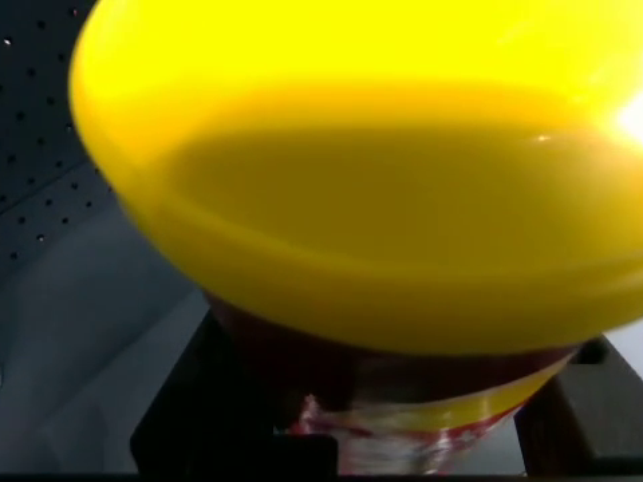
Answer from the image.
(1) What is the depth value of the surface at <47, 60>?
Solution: Roughly 36.8 cm from the viewpoint.
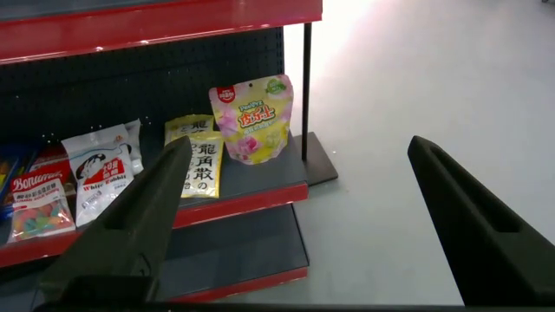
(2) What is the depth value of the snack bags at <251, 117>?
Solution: Roughly 61.4 cm from the viewpoint.
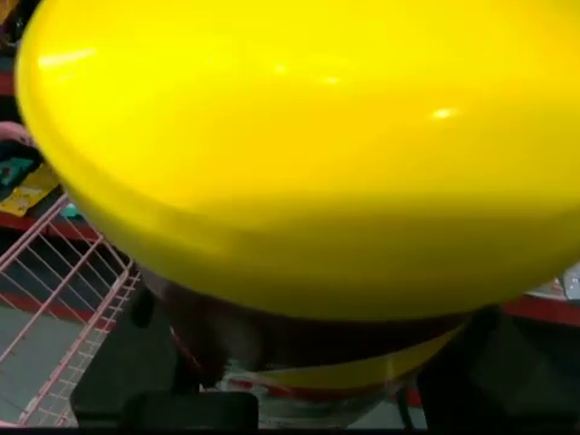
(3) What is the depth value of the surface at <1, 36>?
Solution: Roughly 74.5 cm from the viewpoint.
